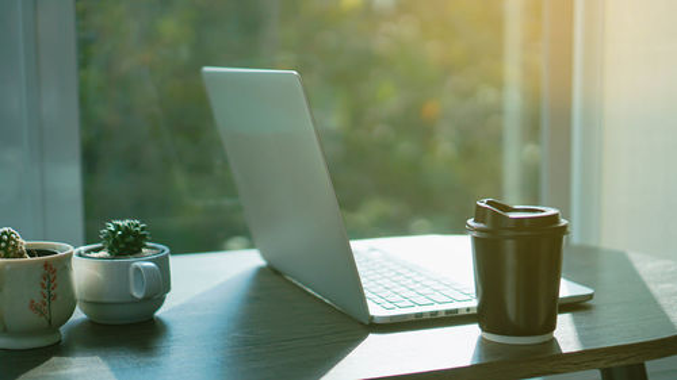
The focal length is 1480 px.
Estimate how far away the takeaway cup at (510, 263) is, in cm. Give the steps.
Edges: (517, 205), (517, 344)
True size: about 11.8 cm
Size in the image = 344 - 205 = 139 px
Depth = focal length * true size / size in the image = 1480 * 11.8 / 139 = 125.6 cm
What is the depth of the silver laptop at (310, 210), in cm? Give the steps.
Edges: (201, 67), (462, 315)
True size: about 34.0 cm
Size in the image = sqrt((462 - 201)^2 + (315 - 67)^2) = 360 px
Depth = focal length * true size / size in the image = 1480 * 34.0 / 360 = 139.8 cm
